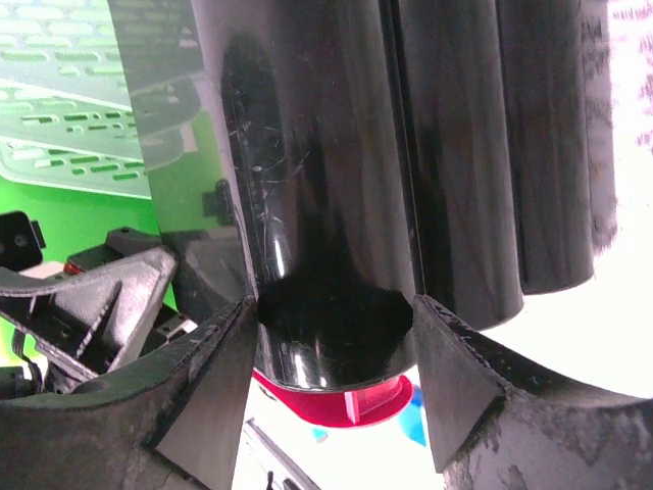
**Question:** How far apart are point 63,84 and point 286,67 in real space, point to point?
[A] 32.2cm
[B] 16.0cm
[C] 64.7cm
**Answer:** A

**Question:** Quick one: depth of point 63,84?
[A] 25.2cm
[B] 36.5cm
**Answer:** B

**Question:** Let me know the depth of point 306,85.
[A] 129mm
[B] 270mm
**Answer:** A

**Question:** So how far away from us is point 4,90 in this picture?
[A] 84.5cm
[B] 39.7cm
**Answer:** B

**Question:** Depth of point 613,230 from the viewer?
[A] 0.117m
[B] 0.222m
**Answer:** B

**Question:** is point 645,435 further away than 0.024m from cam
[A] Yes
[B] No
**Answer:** A

